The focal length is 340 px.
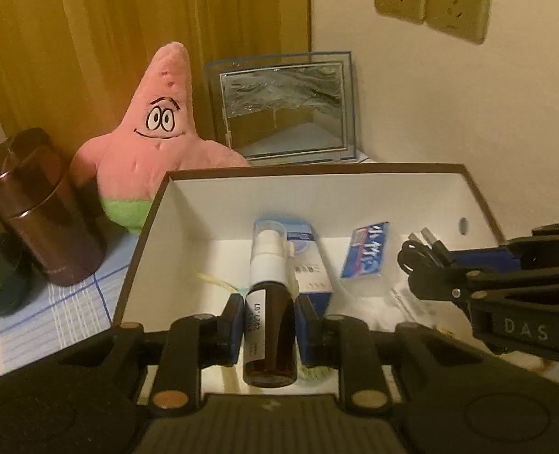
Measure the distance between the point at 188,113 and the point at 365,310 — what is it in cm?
32.0

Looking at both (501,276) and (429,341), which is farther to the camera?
(501,276)

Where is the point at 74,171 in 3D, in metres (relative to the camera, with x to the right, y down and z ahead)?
(-0.264, -0.071, 0.377)

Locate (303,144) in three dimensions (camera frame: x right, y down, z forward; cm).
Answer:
(3.8, -12.7, 51.3)

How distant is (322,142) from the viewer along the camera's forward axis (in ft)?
1.688

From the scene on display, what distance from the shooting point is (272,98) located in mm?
476

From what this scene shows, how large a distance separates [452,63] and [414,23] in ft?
0.240

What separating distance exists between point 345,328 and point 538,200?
374mm

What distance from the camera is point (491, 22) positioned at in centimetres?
27.1

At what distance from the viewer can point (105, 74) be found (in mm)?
366

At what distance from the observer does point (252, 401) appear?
0.061 meters

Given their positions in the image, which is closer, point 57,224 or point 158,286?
point 158,286

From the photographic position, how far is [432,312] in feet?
1.050

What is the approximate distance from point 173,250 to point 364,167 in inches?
8.87

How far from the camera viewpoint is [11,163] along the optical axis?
0.928 feet

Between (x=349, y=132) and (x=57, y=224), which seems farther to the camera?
(x=349, y=132)

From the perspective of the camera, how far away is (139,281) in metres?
0.279
